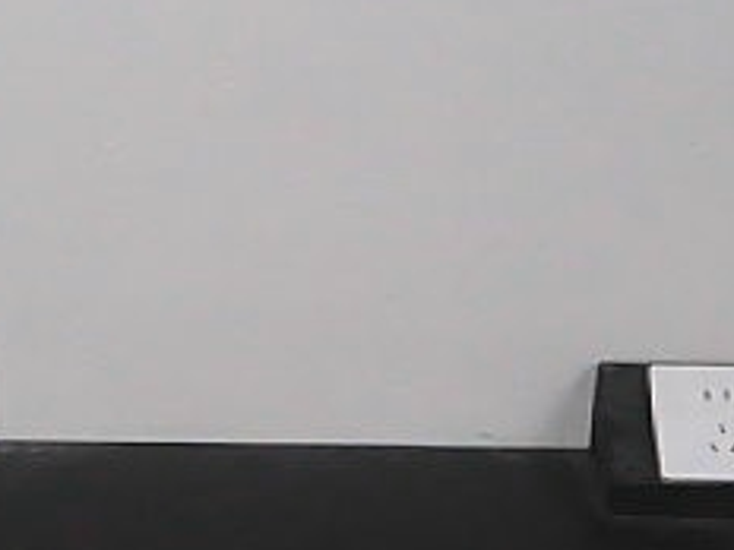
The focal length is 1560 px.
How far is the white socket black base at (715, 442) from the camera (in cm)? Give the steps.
Endpoints: (715, 365), (715, 519)
Physical size ≈ 10.4 cm
Apparent size = 519 - 365 = 154 px
Depth = focal length * physical size / apparent size = 1560 * 10.4 / 154 = 105.4 cm
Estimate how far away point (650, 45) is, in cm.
96.4
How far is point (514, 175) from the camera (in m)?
1.00
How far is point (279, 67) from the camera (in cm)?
98.0
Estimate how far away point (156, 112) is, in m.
1.00
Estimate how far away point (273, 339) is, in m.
1.06
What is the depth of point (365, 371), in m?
1.06
